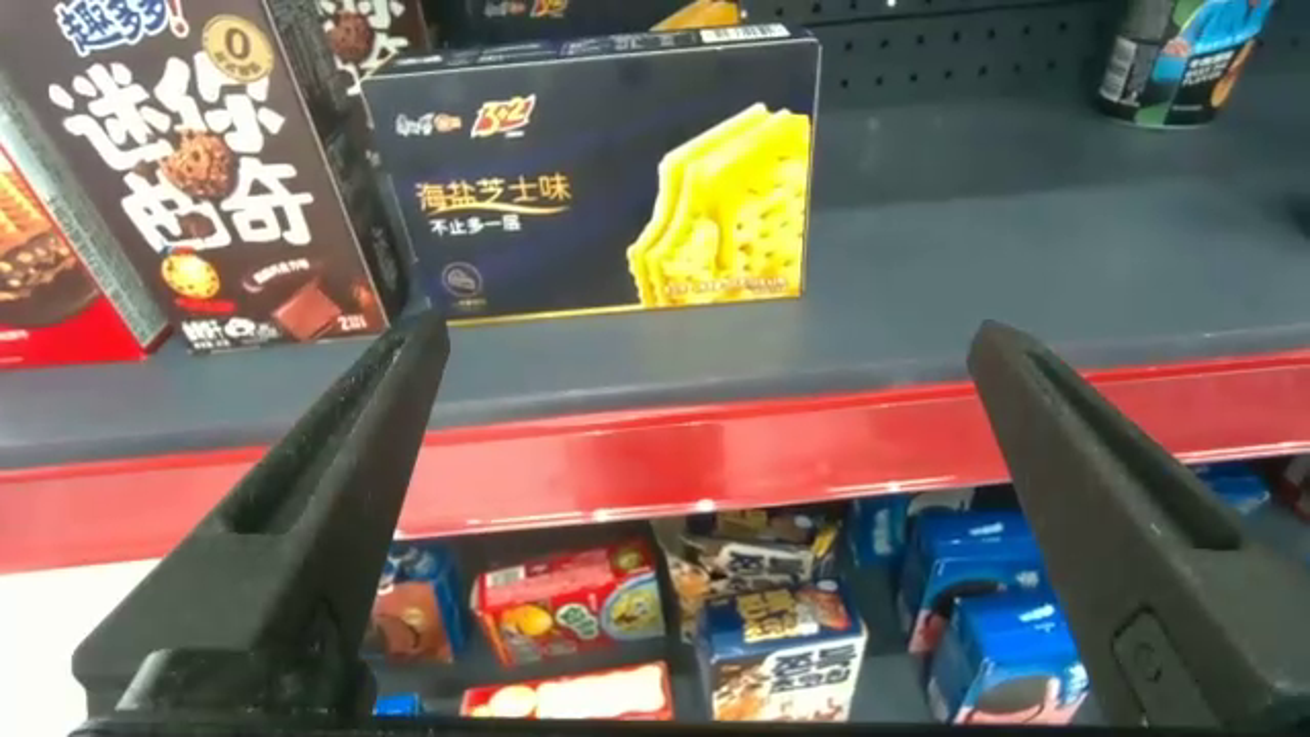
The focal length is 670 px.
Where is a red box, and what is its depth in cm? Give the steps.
Position in the image: (570, 602)
Edges: (480, 621), (659, 584)
Size in pixels = √((659 - 480)² + (621 - 584)²) = 183 px
Physical size ≈ 15.9 cm
Depth = focal length · physical size / size in pixels = 670 · 15.9 / 183 = 58.2 cm
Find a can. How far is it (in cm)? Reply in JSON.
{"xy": [1184, 41], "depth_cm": 38.4}
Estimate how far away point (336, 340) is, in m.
0.308
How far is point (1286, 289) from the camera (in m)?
0.300
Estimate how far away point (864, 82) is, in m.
0.466
